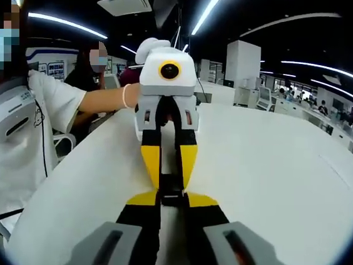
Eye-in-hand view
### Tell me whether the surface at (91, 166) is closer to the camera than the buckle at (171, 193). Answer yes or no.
No.

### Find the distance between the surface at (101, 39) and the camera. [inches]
134.9 in from the camera.

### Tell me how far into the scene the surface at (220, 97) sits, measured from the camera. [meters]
Roughly 1.923 m from the viewpoint.

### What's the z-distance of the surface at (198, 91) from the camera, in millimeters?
Around 1973 mm.

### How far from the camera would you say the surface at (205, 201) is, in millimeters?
The surface at (205, 201) sits about 89 mm away.

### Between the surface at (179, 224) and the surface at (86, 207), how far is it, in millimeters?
My estimate is 93 mm.

